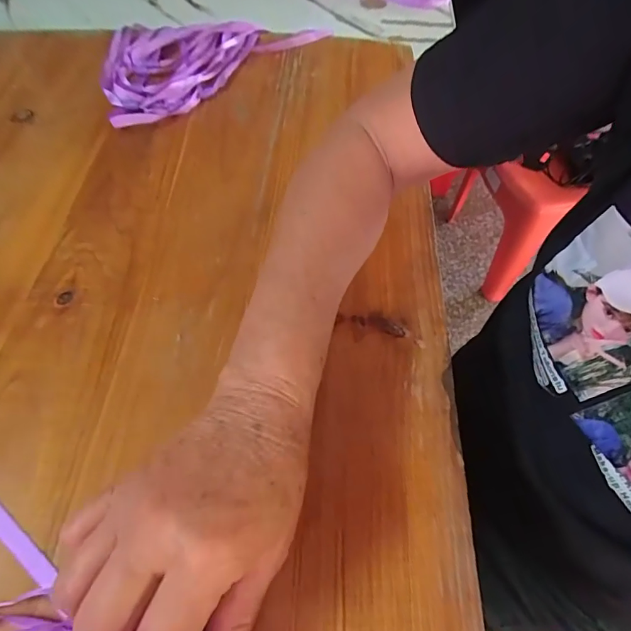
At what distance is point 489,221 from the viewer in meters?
1.379

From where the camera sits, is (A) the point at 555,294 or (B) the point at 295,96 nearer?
(A) the point at 555,294

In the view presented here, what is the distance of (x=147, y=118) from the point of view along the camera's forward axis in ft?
1.329

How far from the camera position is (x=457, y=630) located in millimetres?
216

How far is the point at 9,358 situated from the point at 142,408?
9.9cm

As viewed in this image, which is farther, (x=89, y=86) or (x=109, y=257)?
(x=89, y=86)

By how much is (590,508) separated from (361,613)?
183mm

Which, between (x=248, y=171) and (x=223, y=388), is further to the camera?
(x=248, y=171)

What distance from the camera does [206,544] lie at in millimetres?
160

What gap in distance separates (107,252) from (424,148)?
0.801ft

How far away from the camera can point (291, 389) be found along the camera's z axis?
0.216 m

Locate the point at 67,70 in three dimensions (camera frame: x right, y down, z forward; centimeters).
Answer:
(-24.7, -24.4, 42.9)

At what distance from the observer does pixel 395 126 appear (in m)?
0.275

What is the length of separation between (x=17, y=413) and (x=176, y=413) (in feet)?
0.320

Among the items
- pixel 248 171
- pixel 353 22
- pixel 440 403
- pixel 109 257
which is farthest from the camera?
pixel 353 22

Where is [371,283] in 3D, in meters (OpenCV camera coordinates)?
(0.042, -0.024, 0.319)

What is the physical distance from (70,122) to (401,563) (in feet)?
1.525

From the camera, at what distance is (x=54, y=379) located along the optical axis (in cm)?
27.9

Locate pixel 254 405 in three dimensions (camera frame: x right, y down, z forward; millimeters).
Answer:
(-30, 44, 210)

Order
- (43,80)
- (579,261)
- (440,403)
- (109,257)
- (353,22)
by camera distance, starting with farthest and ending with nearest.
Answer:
(353,22) > (43,80) > (109,257) > (440,403) > (579,261)

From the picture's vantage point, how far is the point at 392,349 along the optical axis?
29.6 centimetres

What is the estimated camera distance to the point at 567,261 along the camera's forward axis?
9.91 inches

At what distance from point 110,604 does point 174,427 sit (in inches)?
4.25
